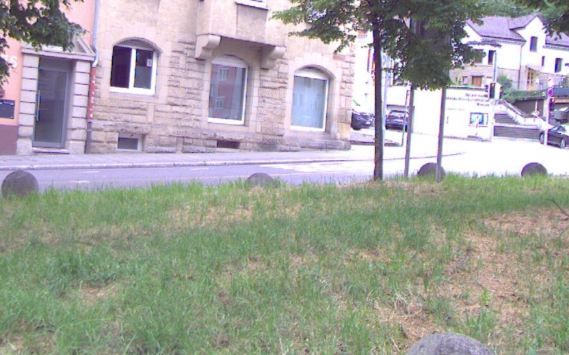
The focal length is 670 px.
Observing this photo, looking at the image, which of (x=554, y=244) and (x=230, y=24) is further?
(x=230, y=24)

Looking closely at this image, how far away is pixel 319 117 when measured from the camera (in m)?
24.3

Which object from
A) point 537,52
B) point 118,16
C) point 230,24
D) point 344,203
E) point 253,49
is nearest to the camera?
point 344,203

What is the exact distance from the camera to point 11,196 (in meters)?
8.02

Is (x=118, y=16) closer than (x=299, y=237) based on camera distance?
No

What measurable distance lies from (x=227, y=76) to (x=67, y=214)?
15.5 metres

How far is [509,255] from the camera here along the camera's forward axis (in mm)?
6450

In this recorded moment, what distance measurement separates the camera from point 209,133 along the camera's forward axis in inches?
827

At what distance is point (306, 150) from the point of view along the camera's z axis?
867 inches

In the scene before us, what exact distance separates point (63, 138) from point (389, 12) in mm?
11085

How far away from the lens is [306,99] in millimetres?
24248

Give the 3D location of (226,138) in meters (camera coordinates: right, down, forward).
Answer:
(-1.91, -1.20, 21.81)

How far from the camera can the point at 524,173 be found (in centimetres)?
1404

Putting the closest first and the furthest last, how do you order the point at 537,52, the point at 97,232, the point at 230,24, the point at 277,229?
the point at 97,232
the point at 277,229
the point at 230,24
the point at 537,52

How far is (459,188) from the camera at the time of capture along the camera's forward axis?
1064cm

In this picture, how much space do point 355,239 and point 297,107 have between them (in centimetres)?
1795

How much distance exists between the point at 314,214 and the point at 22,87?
12088 millimetres

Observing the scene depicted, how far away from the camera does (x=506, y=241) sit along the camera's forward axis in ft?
22.8

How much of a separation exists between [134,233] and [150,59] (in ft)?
47.0

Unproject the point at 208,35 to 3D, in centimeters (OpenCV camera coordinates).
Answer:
(-225, -409, 1981)

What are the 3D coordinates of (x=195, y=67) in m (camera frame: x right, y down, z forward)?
(-2.76, -3.28, 20.49)

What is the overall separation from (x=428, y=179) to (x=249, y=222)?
6.16 m

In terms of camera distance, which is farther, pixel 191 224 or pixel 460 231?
pixel 460 231
